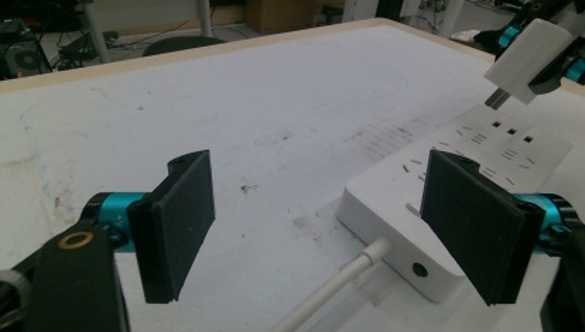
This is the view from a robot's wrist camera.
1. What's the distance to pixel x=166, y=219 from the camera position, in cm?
Approximately 7.1 cm.
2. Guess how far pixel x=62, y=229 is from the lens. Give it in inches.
Approximately 7.5 in.
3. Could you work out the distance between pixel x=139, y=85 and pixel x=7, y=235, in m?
Approximately 0.204 m.
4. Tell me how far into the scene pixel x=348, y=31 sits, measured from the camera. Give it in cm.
Approximately 56.4 cm.
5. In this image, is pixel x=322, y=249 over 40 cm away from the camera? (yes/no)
No.
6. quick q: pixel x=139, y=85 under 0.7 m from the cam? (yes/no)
Yes.
